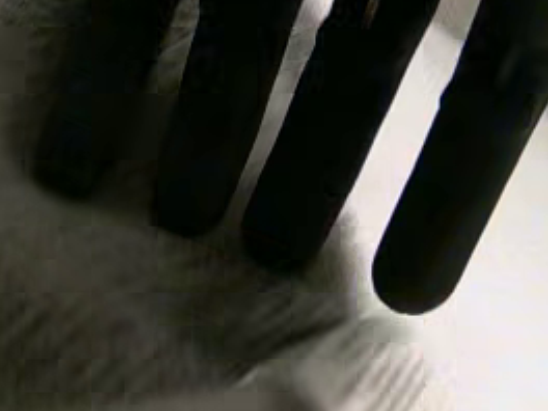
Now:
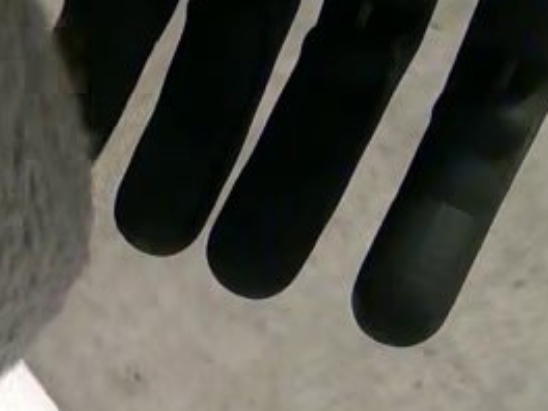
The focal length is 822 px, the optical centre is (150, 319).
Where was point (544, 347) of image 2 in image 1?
out of view
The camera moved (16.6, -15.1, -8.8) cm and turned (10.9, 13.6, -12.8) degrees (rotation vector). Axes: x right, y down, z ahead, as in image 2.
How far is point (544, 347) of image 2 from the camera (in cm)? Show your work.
Match in image 1: out of view, so can't triangulate
Estimated depth ≈ 61.5 cm
